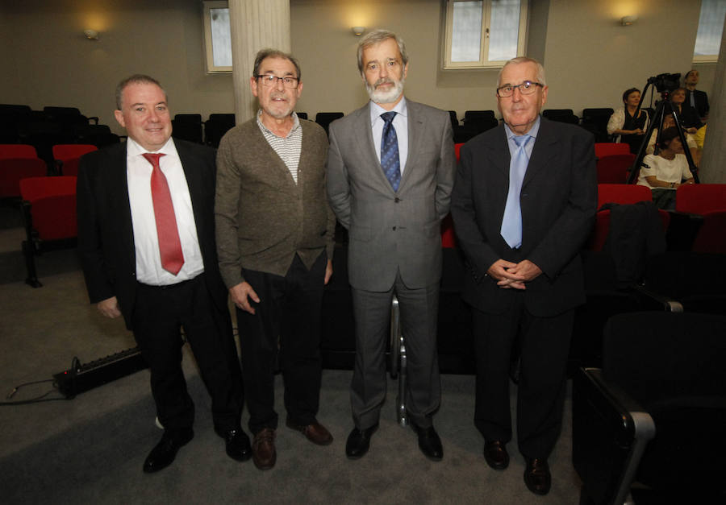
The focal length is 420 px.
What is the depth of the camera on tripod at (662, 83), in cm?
375.6
